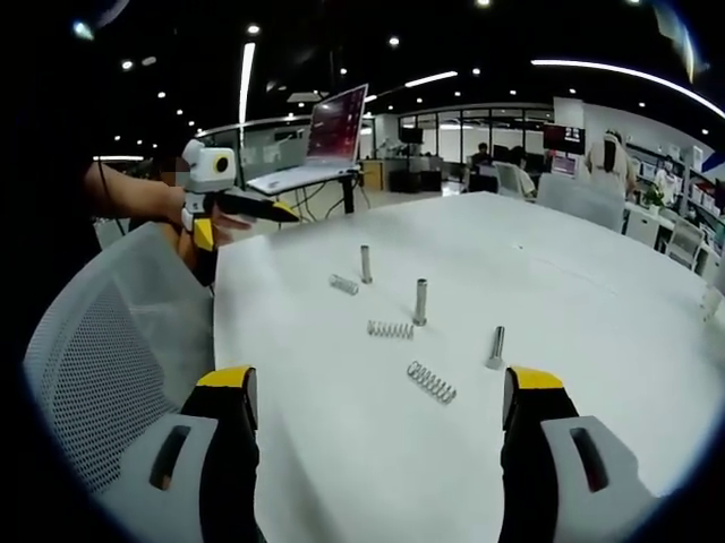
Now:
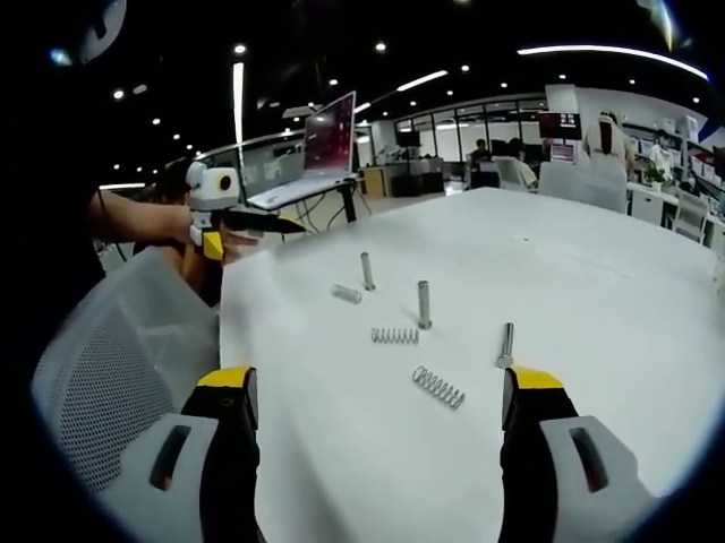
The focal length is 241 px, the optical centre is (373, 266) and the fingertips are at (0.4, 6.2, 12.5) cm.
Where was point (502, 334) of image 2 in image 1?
[493, 336]
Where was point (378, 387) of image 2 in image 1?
[373, 379]
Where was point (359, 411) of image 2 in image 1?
[353, 401]
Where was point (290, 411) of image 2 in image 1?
[280, 399]
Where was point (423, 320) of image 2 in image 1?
[418, 317]
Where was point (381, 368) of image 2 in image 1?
[376, 360]
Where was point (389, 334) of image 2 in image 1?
[385, 327]
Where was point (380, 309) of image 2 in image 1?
[376, 302]
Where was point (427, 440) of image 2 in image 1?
[419, 433]
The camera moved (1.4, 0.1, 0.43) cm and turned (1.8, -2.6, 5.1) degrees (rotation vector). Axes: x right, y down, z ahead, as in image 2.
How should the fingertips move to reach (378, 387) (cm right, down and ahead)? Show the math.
Same point in image 1: (373, 379)
Lens distortion: small
Corrected for the turn = (373, 379) rotated by (-1.8, 2.6, -5.1) degrees = (395, 388)
Parallax in x = 395 - 378 = 17 px
Pixels from centre = 395 - 373 = 22 px
Depth = (focal length * move right - pixels from centre * move ahead) / parallax = (241 * 1.4 - 22 * 0.43) / 17 = (337.4 - 9.46) / 17 = 327.94 / 17 = 19.3 cm
Right of the camera ~ 0.5 cm
Down from the camera ~ 10.7 cm
From the fingertips = (right, down, depth) - fingertips = (0.5, 10.7, 19.3) - (0.4, 6.2, 12.5) = (0.1, 4.5, 6.8) cm
Would closing now pinch that exact spot? no
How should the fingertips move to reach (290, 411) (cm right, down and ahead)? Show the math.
Same point in image 1: (280, 399)
Lens distortion: too large to triangulate
Depth ~ 18.2 cm
Right of the camera ~ -7.6 cm
Down from the camera ~ 13.3 cm
From the fingertips = (right, down, depth) - fingertips = (-7.6, 13.3, 18.2) - (0.4, 6.2, 12.5) = (-8.0, 7.1, 5.7) cm
Would closing now pinch that exact spot? no
